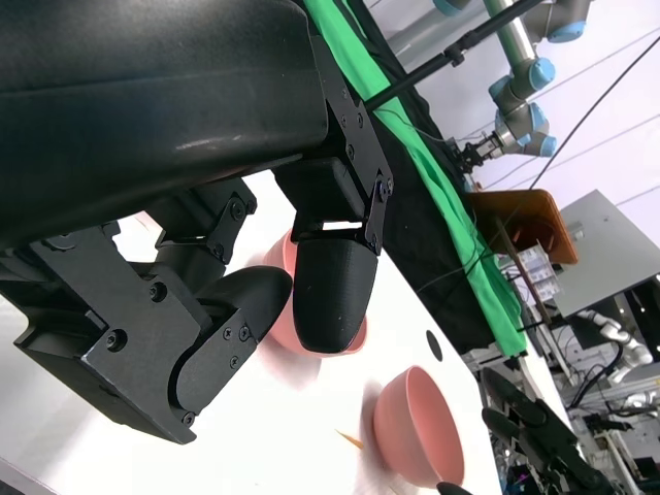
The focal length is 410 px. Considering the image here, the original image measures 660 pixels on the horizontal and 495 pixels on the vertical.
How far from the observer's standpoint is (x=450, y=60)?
80.6 cm

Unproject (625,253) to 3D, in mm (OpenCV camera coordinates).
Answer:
(1058, 21, 1478)

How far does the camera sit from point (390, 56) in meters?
1.312

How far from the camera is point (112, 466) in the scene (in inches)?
7.56

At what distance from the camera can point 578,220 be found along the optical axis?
1690mm

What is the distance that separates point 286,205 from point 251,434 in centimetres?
26.8

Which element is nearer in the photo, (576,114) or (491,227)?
(491,227)

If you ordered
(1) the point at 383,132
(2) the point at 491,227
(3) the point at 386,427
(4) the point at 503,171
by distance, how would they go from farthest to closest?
1. (4) the point at 503,171
2. (2) the point at 491,227
3. (1) the point at 383,132
4. (3) the point at 386,427

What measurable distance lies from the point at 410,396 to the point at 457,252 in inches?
22.63

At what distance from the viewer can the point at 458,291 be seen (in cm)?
102.5

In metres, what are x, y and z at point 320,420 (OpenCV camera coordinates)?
(-0.013, 0.146, 0.344)

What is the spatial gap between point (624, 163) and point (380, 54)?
168.5cm

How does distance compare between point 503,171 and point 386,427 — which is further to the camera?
point 503,171

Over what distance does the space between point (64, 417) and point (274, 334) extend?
6.26 inches

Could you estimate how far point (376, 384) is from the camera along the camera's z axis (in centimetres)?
46.3

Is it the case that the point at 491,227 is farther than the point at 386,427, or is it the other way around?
the point at 491,227

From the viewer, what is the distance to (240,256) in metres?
0.355

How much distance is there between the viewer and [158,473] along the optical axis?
0.208 metres

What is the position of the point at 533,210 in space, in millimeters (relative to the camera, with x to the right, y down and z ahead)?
(584, -108, 1201)

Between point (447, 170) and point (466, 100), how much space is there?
1.160 m

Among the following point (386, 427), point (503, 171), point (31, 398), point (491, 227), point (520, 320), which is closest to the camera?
point (31, 398)

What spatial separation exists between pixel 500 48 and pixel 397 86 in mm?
1623

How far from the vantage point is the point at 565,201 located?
2226 millimetres
